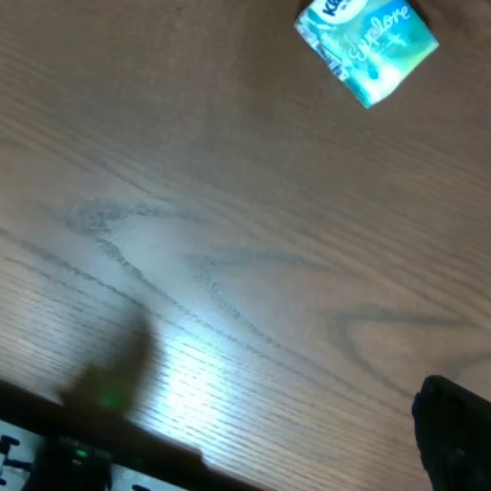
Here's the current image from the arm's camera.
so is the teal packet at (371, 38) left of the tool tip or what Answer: No.
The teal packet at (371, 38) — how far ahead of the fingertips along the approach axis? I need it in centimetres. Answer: 22.6 centimetres.
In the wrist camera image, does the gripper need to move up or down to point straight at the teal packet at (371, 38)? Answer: Up.
